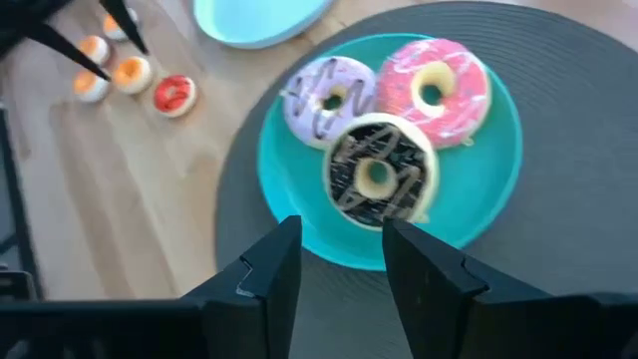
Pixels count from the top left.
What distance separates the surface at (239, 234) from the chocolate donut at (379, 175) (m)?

Straight-line distance, the surface at (239, 234) to the chocolate donut at (379, 175): 0.138 m.

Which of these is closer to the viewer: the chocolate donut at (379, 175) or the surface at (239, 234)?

For the chocolate donut at (379, 175) versus the surface at (239, 234), closer to the camera is the chocolate donut at (379, 175).

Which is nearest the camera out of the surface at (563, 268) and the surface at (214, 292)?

Looking at the surface at (563, 268) and the surface at (214, 292), the camera sits closer to the surface at (214, 292).

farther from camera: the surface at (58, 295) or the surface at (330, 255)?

Between the surface at (330, 255) and the surface at (58, 295), the one that lies farther from the camera is the surface at (58, 295).

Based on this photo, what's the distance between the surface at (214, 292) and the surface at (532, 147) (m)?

The estimated distance from the surface at (532, 147) to the surface at (214, 292) is 0.259 m.

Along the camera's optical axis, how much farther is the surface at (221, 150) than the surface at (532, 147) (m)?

The depth of the surface at (221, 150) minus the depth of the surface at (532, 147) comes out to 0.086 m.

